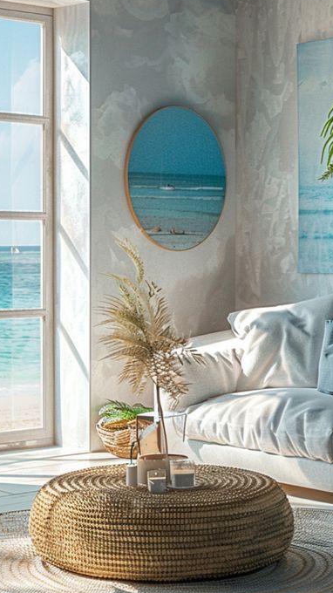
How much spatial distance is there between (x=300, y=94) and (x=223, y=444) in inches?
66.0

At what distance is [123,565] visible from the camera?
2759 millimetres

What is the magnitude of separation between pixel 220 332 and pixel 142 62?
1.25m

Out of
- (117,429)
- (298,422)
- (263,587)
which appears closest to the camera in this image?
(263,587)

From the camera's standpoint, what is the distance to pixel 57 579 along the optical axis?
2844 millimetres

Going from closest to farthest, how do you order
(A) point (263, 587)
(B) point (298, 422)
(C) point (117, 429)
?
(A) point (263, 587)
(B) point (298, 422)
(C) point (117, 429)

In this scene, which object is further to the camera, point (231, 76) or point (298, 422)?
point (231, 76)

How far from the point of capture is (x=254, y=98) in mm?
5104

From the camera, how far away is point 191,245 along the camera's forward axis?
16.5 ft

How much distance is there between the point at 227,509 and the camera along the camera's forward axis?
9.02 feet

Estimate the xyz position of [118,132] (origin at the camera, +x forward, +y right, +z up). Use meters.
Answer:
(4.79, -0.21, 0.72)

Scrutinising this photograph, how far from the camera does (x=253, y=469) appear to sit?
3.98 meters

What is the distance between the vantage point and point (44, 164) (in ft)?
16.0

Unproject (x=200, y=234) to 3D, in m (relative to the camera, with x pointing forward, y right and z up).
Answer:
(5.06, 0.16, 0.29)

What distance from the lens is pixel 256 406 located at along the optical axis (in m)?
4.00

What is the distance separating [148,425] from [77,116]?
2156mm

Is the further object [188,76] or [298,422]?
[188,76]

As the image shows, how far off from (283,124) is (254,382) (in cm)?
126

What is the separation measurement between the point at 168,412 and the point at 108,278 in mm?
714

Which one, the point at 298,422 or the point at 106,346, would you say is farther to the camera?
the point at 106,346

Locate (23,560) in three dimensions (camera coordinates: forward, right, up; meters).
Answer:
(3.04, -0.40, -0.73)

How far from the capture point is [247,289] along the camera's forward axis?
204 inches

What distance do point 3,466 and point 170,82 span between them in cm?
187
